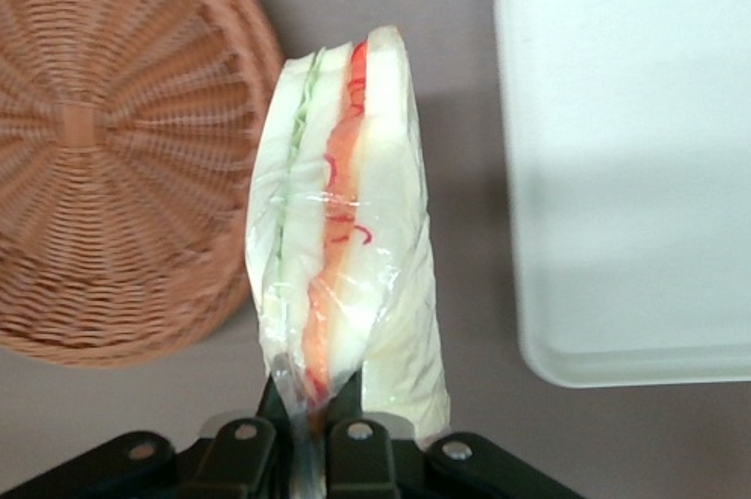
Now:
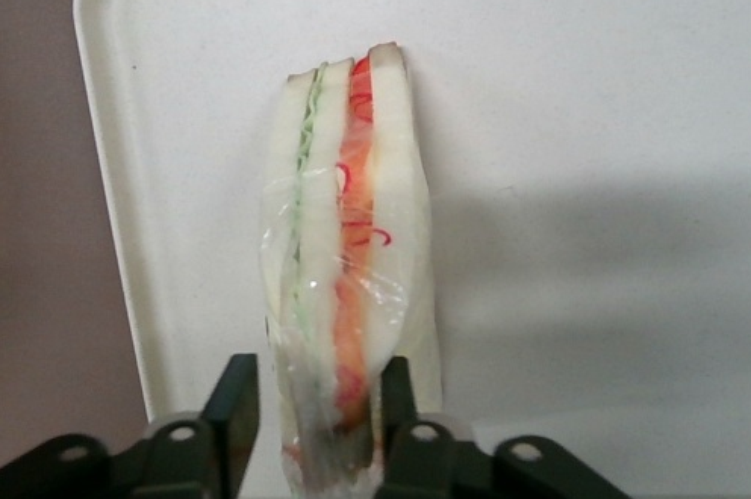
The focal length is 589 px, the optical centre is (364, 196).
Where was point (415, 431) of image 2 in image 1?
on the gripper
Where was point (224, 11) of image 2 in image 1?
[604, 2]
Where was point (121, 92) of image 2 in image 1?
[515, 59]
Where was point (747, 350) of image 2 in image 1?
out of view
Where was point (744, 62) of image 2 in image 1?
out of view
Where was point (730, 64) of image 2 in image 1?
out of view
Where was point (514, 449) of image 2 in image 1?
on the gripper
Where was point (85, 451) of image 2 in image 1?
on the gripper
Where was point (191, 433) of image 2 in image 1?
on the gripper
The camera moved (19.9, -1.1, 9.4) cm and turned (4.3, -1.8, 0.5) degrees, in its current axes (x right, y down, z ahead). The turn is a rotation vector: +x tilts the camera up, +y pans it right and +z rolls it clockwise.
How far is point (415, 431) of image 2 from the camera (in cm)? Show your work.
Same point in image 1: it moves with the camera, so can't triangulate
Estimated depth ≈ 11.6 cm
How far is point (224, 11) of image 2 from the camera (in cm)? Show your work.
Same point in image 1: (604, 2)
Lens distortion: small
Corrected for the turn = (604, 2) rotated by (-4.3, 1.8, -0.5) degrees = (619, 46)
Shift in x = 619 − 224 = 395 px
Pixels from centre = 619 − 364 = 255 px
Depth = (focal length × move right − pixels from centre × move ahead) / shift = (589 × 19.9 − 255 × 9.4) / 395 = (11721.1 − 2397) / 395 = 9324.1 / 395 = 23.6 cm
